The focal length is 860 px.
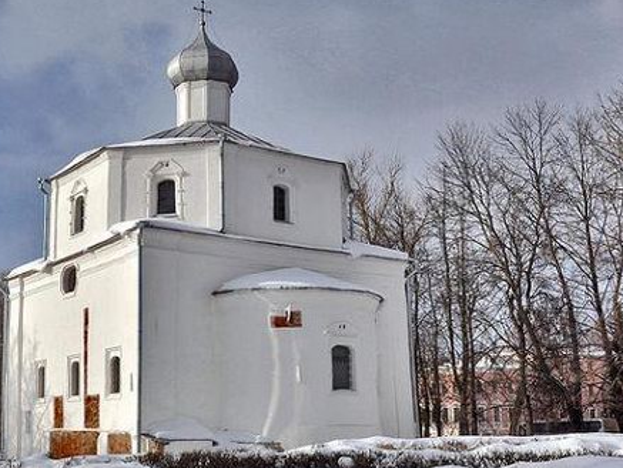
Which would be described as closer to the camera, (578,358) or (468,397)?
(578,358)

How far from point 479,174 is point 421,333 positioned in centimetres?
650

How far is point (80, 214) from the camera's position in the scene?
870 inches

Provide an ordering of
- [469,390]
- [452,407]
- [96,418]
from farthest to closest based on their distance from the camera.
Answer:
[452,407] > [469,390] > [96,418]

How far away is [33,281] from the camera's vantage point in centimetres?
2303

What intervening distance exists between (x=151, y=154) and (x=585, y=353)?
14.2m

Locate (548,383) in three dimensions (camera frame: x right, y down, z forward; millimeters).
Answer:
(7340, 4625, 27033)

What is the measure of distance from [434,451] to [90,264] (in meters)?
10.2

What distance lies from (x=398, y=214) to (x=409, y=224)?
2.04 ft

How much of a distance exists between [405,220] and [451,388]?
7942 millimetres

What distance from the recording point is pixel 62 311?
21521mm

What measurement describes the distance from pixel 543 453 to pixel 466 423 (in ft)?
63.6

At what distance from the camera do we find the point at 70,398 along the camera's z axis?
67.6ft

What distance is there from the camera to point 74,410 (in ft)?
66.6

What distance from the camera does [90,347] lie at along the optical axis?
19976mm

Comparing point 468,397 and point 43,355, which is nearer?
point 43,355

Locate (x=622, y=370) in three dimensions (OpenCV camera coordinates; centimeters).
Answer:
(845, 371, 2377)

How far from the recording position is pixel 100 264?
2028 cm

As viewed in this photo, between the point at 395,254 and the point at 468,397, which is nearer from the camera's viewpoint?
the point at 395,254

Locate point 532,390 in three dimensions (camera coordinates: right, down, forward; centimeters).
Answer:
(715, 506, 2818)

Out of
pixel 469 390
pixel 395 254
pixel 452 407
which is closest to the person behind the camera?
pixel 395 254

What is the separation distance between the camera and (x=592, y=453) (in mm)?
13590

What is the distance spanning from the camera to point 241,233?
2100cm
